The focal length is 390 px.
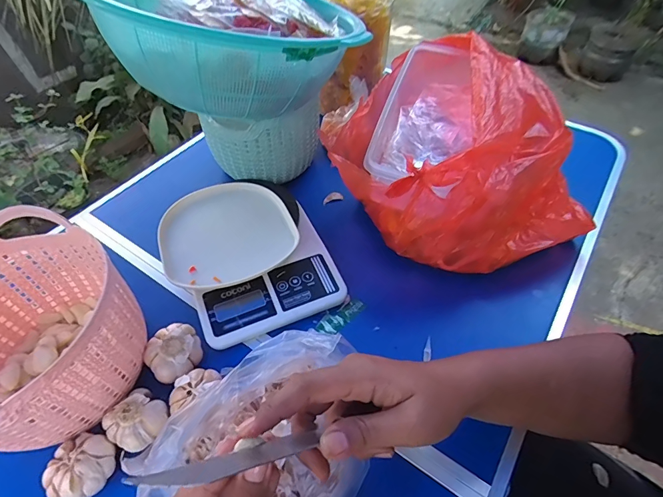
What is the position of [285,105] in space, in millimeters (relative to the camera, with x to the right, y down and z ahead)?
(-51, -159, 430)

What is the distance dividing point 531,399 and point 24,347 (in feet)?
1.582

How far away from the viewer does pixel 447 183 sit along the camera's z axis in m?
0.390

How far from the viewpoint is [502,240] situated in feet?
1.432

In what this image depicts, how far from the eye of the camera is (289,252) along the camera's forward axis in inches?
17.63

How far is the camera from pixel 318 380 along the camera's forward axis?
0.778ft

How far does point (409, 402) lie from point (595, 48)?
7.152 ft

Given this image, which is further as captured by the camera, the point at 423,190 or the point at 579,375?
the point at 423,190

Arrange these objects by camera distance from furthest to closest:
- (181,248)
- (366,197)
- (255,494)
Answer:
(366,197)
(181,248)
(255,494)

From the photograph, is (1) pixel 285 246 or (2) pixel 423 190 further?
(1) pixel 285 246

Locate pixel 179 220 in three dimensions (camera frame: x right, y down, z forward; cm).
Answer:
(-17.7, -3.2, 45.0)

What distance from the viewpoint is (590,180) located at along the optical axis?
632 millimetres

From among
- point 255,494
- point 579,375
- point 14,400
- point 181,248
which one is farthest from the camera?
point 181,248

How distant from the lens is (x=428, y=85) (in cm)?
53.9

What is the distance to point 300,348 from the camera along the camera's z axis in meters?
0.334

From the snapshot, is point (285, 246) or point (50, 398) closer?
point (50, 398)

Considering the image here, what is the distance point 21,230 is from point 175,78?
52.94 inches

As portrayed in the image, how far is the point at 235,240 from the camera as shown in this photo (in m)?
0.453

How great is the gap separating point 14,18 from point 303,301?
1.649 meters

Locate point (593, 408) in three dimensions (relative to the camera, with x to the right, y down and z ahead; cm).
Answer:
(21.1, 12.9, 31.0)

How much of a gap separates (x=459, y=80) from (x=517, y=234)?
0.219 metres

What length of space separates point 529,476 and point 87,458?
1.408 feet

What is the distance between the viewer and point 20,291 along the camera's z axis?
398 millimetres
